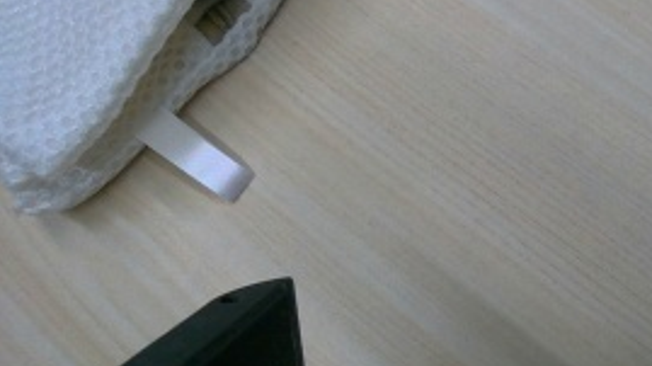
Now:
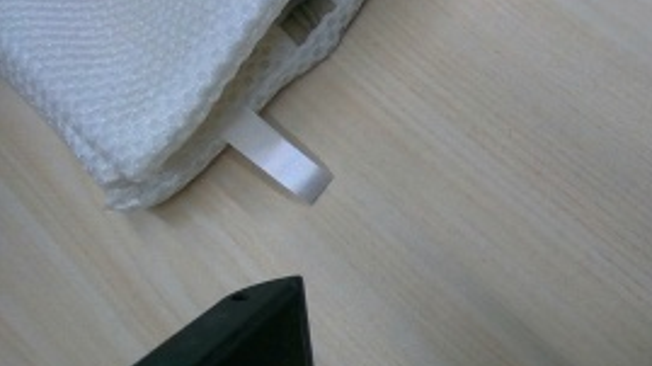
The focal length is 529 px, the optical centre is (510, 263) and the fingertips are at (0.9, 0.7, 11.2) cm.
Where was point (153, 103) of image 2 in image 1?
[62, 99]
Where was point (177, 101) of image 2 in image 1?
[88, 98]
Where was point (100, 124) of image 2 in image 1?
[3, 122]
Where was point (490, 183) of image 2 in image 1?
[409, 175]
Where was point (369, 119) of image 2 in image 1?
[290, 117]
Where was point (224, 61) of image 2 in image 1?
[135, 56]
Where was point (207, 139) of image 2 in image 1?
[122, 140]
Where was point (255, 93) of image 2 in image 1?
[171, 93]
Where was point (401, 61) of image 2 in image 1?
[320, 60]
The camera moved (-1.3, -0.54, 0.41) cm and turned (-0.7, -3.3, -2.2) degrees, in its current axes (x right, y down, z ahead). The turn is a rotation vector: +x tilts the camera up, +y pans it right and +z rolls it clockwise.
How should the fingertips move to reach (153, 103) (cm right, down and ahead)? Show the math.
Same point in image 1: (62, 99)
Lens distortion: small
Without the rotation = (62, 99) rotated by (0.7, 3.3, 2.2) degrees = (117, 84)
Shift in x = 117 - 153 = -36 px
Pixels from centre = 117 - 510 = -393 px
Depth = (focal length · move right - pixels from centre · move ahead) / shift = (529 · (-1.3) - (-393) · 0.41) / (-36) = (-687.7 - (-161.13)) / (-36) = -526.57 / (-36) = 14.6 cm
Right of the camera ≈ -10.0 cm
Down from the camera ≈ -4.5 cm
From the fingertips = (right, down, depth) - fingertips = (-10.0, -4.5, 14.6) - (0.9, 0.7, 11.2) = (-10.9, -5.2, 3.4) cm
Would the fingertips close on that exact spot? no
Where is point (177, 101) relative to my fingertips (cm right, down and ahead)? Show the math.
Same point in image 1: (88, 98)
Lens distortion: small
Without the rotation = (88, 98) rotated by (0.7, 3.3, 2.2) degrees = (141, 83)
Shift in x = 141 - 177 = -36 px
Pixels from centre = 141 - 510 = -369 px
Depth = (focal length · move right - pixels from centre · move ahead) / shift = (529 · (-1.3) - (-369) · 0.41) / (-36) = (-687.7 - (-151.29)) / (-36) = -536.41 / (-36) = 14.9 cm
Right of the camera = (x - centre x) · depth / focal length = (177 - 510) · 14.9 / 529 = -9.4 cm
Down from the camera = (y - centre y) · depth / focal length = (101 - 263) · 14.9 / 529 = -4.6 cm
From the fingertips = (right, down, depth) - fingertips = (-9.4, -4.6, 14.9) - (0.9, 0.7, 11.2) = (-10.3, -5.3, 3.7) cm
Would the fingertips close on that exact spot? no
